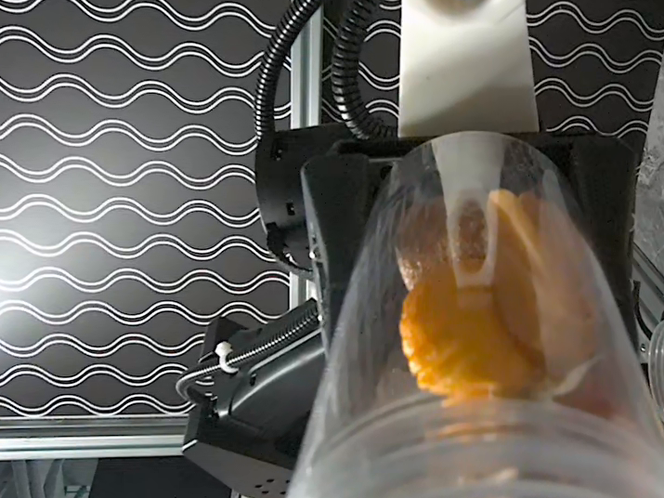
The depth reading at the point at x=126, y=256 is 79.6 cm.
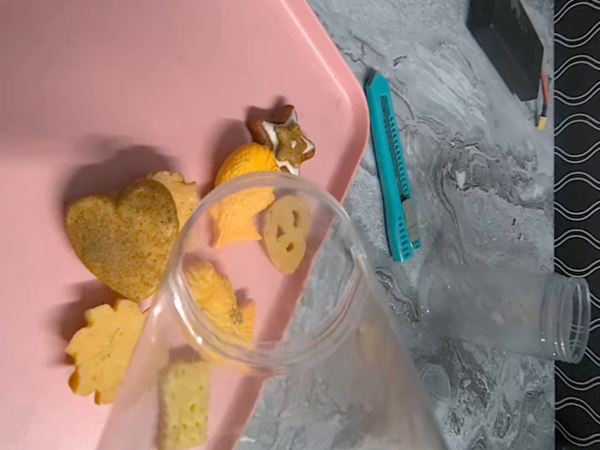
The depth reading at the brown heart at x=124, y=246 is 19.9 cm.
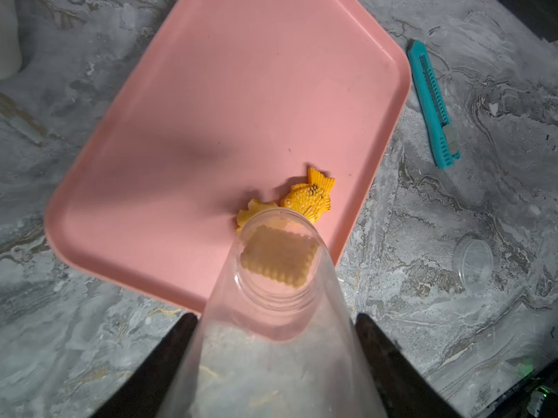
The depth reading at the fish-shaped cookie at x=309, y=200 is 21.1 cm.
